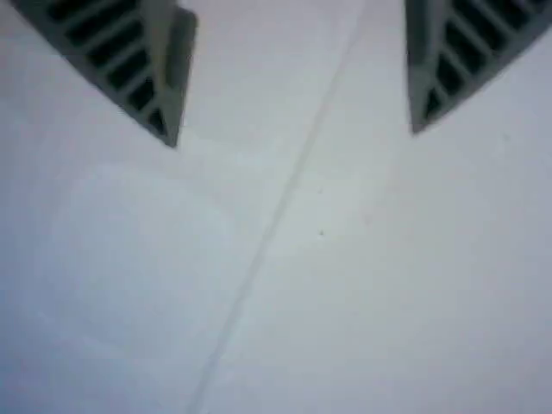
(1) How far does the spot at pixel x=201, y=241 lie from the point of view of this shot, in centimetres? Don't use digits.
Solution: Twenty-six centimetres.
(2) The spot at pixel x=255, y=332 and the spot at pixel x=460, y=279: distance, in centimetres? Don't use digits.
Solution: Fourteen centimetres.
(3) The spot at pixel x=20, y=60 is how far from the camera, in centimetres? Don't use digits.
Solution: Twenty-six centimetres.
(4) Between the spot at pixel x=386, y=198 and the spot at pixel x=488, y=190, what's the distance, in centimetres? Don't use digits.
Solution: Seven centimetres.
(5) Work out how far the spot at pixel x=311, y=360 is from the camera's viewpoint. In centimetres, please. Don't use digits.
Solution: Twenty-six centimetres.
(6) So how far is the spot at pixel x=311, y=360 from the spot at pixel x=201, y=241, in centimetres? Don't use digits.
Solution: Eleven centimetres.
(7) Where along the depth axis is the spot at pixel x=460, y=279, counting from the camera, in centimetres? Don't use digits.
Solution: Twenty-six centimetres.
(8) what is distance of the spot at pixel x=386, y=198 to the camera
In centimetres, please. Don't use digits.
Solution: Twenty-six centimetres.
